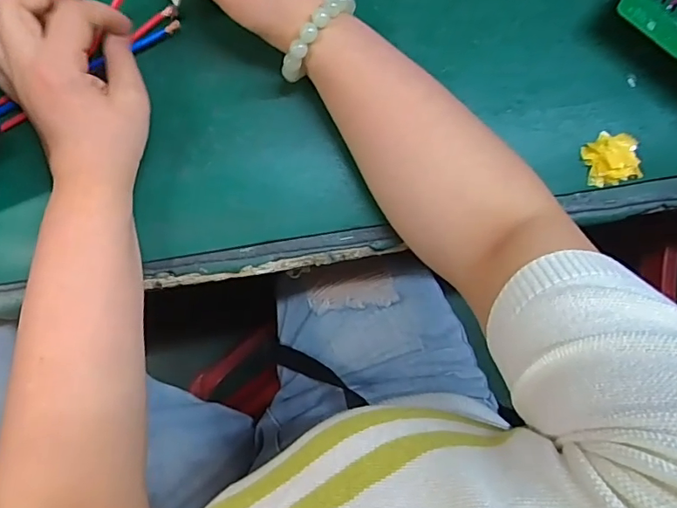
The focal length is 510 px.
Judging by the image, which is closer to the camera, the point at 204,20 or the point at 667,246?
the point at 204,20

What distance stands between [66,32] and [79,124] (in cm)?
5.4

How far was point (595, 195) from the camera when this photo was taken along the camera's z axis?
1.351 feet

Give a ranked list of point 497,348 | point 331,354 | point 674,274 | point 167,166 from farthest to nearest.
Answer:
point 674,274 → point 331,354 → point 167,166 → point 497,348

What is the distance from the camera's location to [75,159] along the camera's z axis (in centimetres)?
31.2

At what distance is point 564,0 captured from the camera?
0.416m

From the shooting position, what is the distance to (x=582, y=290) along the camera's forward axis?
25.8cm

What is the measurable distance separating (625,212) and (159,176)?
36.9 centimetres

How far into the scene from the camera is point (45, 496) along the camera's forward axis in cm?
27.8

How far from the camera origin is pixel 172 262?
1.204 ft

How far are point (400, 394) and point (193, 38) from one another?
0.359 meters

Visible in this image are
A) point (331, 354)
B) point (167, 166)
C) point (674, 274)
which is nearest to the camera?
point (167, 166)

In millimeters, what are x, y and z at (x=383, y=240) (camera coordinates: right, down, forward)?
(34, -10, 387)

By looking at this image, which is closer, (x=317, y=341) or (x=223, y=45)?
(x=223, y=45)

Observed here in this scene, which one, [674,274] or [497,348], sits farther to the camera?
[674,274]

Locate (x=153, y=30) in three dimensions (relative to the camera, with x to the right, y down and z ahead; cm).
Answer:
(-13.2, -16.1, 36.6)

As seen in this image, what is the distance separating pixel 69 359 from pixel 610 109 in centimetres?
43.4

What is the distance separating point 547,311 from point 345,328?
284 mm

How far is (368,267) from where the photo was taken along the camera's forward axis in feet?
1.734

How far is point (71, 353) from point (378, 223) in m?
0.219

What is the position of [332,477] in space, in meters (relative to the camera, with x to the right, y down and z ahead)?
(-0.003, 0.118, 0.269)

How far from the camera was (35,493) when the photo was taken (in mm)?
278

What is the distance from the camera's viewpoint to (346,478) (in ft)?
0.865
